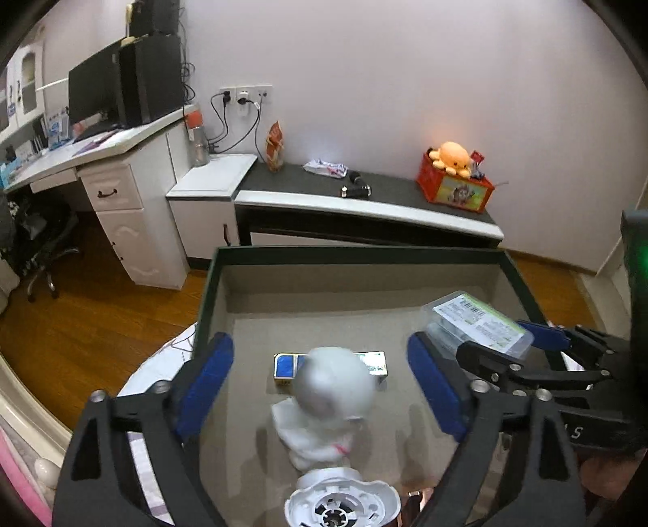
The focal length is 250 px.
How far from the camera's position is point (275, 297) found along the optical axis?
214mm

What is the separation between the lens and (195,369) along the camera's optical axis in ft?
0.253

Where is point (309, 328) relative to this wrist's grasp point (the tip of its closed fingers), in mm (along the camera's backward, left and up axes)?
(-70, 7, -15)

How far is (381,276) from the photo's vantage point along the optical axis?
0.701ft

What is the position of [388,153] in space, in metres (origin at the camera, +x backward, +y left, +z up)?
(-1.072, -0.336, 0.544)

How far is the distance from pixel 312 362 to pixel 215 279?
0.100 m

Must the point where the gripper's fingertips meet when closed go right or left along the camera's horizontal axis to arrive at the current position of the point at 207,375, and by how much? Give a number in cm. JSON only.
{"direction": "left", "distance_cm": 4.1}

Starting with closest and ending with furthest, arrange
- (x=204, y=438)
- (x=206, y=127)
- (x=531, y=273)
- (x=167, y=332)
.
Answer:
(x=204, y=438), (x=167, y=332), (x=206, y=127), (x=531, y=273)

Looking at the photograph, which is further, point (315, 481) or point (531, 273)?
point (531, 273)

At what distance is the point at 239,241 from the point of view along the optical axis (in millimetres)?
1023

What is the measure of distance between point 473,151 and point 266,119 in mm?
1038

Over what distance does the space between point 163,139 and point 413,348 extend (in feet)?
3.439

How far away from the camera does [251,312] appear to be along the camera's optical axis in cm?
20.4

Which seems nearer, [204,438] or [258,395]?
[204,438]

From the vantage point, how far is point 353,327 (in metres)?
0.204

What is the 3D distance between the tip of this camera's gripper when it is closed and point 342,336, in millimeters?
73

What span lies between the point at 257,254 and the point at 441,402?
15.6cm

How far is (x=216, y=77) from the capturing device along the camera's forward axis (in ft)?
2.665

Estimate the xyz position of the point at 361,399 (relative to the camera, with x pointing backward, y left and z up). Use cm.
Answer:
(-9.7, -1.9, -5.8)

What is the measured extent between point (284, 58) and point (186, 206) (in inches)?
29.66

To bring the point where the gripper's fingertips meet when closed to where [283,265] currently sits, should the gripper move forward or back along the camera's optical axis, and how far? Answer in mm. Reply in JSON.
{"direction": "forward", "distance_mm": 64}

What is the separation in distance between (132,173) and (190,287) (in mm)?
624

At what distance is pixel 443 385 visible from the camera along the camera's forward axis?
72 millimetres

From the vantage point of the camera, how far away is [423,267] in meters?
0.212

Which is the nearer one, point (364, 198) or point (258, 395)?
point (258, 395)

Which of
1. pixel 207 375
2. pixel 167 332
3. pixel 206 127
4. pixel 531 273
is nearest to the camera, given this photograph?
pixel 207 375

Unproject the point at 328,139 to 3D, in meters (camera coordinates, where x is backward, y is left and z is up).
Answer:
(-1.044, -0.046, 0.588)
